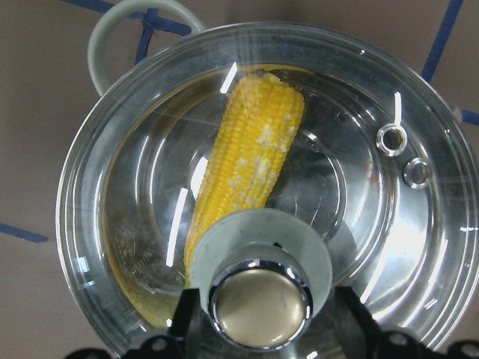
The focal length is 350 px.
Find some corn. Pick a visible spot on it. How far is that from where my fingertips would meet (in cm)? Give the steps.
Where the fingertips would meet: at (266, 304), depth ≈ 16.0 cm
Corn: at (260, 123), depth ≈ 22.0 cm
Ahead = object depth − fingertip depth = 22.0 − 16.0 = 6.0 cm
Right of the fingertips ≈ 0.0 cm
Down from the fingertips ≈ -9.3 cm
Total distance = √(ahead² + right² + down²) = √(6.0² + 0.0² + (-9.3)²) = 11.1 cm
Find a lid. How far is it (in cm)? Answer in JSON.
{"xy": [378, 173], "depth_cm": 26.4}
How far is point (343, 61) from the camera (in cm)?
18.0
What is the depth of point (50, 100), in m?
0.324
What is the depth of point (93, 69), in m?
0.195
